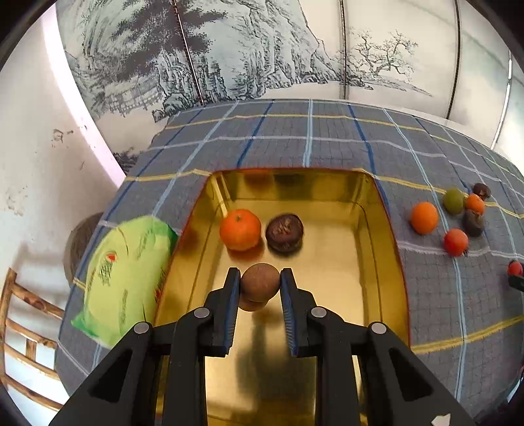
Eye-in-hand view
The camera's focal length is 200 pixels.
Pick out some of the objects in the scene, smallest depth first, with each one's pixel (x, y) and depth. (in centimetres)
1. green plastic package: [126, 272]; 13.7 cm
2. orange fruit: [424, 218]; 16.6 cm
3. orange fruit: [240, 230]; 18.1 cm
4. gold metal tray: [348, 258]; 18.6 cm

